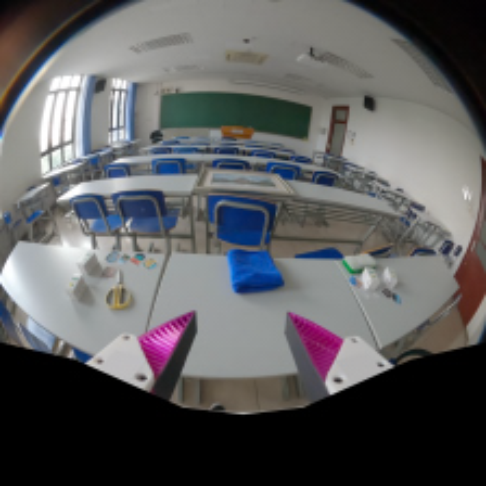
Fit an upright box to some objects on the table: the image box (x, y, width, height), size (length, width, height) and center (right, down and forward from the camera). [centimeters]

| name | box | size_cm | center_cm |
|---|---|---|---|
| folded blue cloth | [228, 250, 56, 43] | [14.6, 13.8, 4.4] | [3.1, 8.1, 56.1] |

